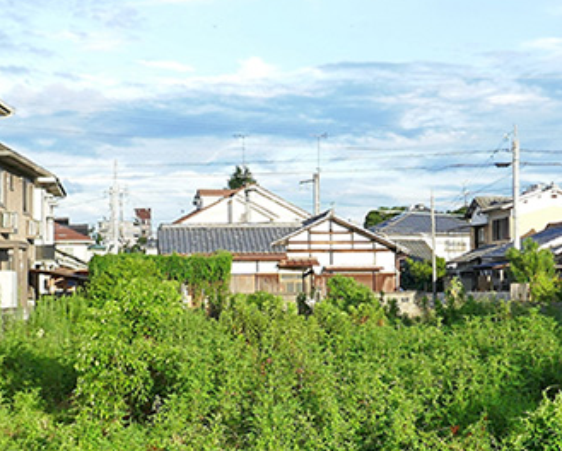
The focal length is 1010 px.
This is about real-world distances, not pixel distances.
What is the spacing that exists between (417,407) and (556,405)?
2598 mm

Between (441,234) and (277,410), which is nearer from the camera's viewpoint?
(277,410)

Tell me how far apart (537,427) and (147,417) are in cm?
457

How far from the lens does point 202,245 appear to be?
51992mm

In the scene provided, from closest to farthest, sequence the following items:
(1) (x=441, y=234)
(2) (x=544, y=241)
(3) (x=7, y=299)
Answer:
(3) (x=7, y=299)
(2) (x=544, y=241)
(1) (x=441, y=234)

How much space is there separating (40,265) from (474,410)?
26.2 m

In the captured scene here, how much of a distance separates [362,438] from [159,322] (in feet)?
8.97

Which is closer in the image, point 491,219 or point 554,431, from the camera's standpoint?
point 554,431

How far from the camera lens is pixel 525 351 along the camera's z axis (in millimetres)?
12662

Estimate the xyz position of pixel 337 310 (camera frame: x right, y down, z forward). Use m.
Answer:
(1.20, 1.79, 21.35)

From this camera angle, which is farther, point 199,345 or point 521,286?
point 521,286

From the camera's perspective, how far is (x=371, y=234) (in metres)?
46.4

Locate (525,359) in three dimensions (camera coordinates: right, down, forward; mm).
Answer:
(3031, 1673, 12296)

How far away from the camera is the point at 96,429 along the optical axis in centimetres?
1028

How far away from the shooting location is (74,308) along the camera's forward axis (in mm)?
18904

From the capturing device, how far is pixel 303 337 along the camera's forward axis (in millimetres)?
14876

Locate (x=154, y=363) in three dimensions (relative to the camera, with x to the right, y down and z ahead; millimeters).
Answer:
(-1349, 1485, 11136)

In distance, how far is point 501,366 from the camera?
39.1 ft

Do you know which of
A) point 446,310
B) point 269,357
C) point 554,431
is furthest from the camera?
point 446,310

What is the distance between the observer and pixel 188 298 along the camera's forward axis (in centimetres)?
3614

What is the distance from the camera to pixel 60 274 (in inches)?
1531

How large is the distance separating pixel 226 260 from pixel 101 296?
28.1 metres

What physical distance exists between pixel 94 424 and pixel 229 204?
4771cm
